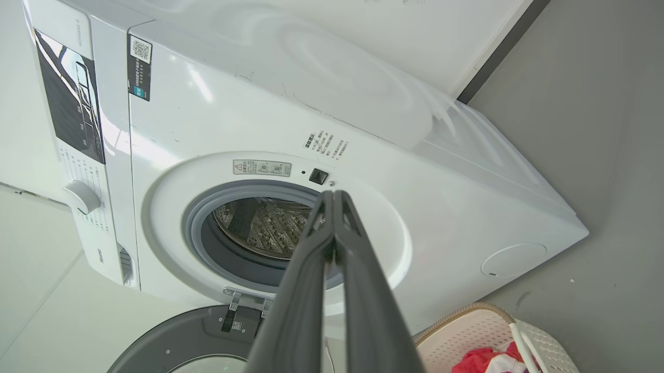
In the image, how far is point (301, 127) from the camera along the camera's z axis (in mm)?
295

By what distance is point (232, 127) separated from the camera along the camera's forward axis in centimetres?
29.7

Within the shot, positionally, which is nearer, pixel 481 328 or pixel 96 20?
pixel 96 20

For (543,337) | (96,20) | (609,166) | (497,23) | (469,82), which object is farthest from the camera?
(469,82)

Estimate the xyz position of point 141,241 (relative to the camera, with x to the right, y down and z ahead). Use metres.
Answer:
(-0.346, 0.107, 0.460)

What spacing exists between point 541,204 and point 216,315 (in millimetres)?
660

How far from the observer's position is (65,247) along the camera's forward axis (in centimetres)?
99.5

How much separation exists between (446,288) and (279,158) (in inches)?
17.27

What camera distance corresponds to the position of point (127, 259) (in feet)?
1.673

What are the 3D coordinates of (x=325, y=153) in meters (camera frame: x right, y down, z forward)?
(-0.006, -0.038, 0.315)

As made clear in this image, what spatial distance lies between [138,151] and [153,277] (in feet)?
1.152

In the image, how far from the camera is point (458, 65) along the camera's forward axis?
2.604ft

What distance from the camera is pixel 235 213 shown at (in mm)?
669

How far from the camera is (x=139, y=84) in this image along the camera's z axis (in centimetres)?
27.0

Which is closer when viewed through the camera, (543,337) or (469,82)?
(543,337)

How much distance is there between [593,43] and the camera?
52.0cm

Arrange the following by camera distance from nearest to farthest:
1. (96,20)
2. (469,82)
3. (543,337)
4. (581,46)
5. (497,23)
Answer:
(96,20), (543,337), (581,46), (497,23), (469,82)

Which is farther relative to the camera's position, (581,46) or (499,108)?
(499,108)

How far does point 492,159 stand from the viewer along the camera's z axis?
45.7 cm

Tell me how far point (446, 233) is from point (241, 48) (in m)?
0.399

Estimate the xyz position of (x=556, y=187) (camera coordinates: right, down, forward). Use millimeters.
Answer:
(464, 9, 507)

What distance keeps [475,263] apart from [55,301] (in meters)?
1.418

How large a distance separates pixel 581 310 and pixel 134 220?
760mm
